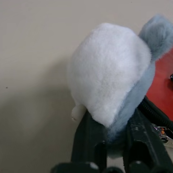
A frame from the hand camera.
- farther target (the spot at (43, 96), the plush charm @ (113, 76)): the spot at (43, 96)
- depth at the spot at (106, 84): 6.4 cm
- the spot at (97, 91) z-depth: 6.5 cm
- estimated depth of the spot at (86, 51): 7.2 cm
- d(the plush charm @ (113, 76), the spot at (89, 81)): 1.2 cm
